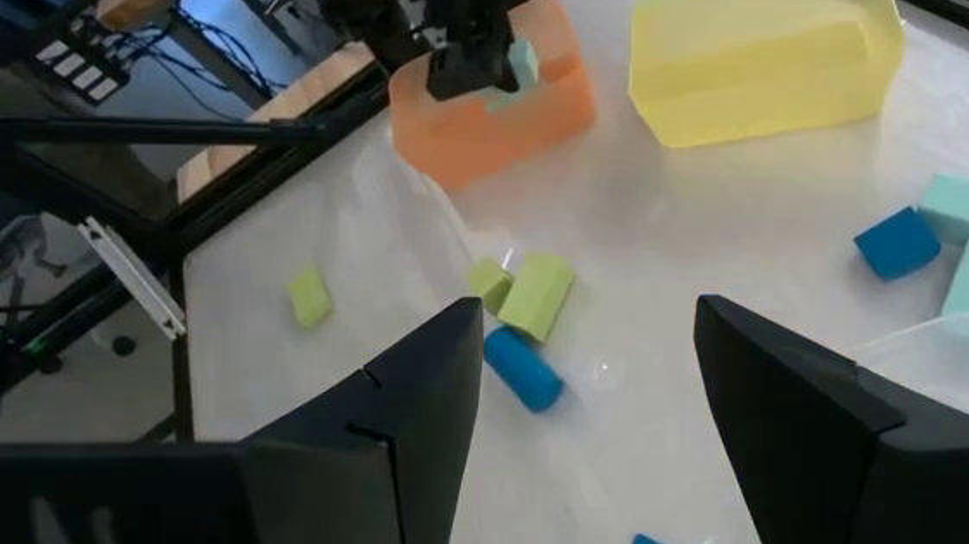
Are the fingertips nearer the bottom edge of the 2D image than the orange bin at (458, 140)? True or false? True.
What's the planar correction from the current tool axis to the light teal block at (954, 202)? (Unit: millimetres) The in-plane displacement from the gripper axis to the light teal block at (954, 202) amounts to 230 mm right and 44 mm down.
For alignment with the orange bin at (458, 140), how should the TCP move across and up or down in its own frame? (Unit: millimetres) The sideways and vertical offset from the gripper's axis to the orange bin at (458, 140) is 91 mm left and 42 mm down.
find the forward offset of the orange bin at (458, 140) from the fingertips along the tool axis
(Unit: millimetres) I'd say 391 mm.
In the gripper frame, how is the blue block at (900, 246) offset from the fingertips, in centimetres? The TCP reaches the blue block at (900, 246) after a tool-frame translation of 20.3 cm right, 7.2 cm down and 22.1 cm forward.
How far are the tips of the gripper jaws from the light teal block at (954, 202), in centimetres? 32.2 cm in a straight line.
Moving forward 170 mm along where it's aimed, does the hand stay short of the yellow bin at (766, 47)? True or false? true
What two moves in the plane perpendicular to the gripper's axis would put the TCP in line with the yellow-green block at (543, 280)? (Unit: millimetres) Move the gripper 16 mm left and 125 mm down.
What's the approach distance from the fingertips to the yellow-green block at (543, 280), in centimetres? About 28.4 cm along the axis.
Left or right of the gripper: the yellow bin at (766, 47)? Right!
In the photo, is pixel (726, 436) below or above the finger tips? Pixel (726, 436) appears below the finger tips in the photo.
